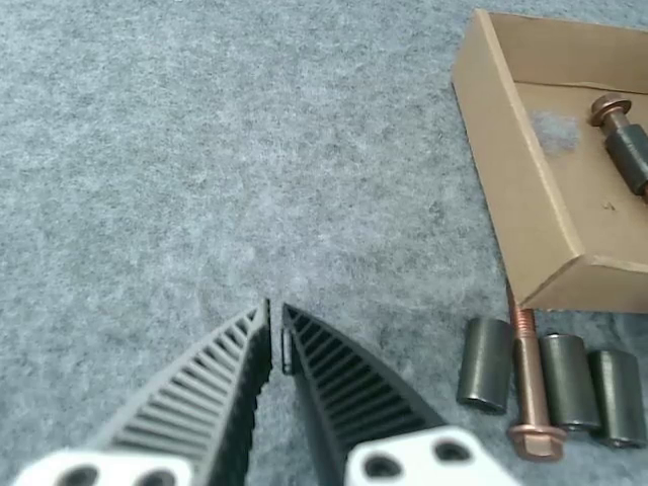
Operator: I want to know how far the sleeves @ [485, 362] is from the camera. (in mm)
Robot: Around 161 mm.
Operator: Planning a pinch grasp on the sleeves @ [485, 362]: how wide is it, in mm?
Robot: Around 17 mm.
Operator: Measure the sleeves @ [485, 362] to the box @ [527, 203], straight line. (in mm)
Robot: Around 62 mm.
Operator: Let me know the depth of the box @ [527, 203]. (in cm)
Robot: Around 17.5 cm.
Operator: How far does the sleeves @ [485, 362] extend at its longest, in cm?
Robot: Around 3.2 cm.
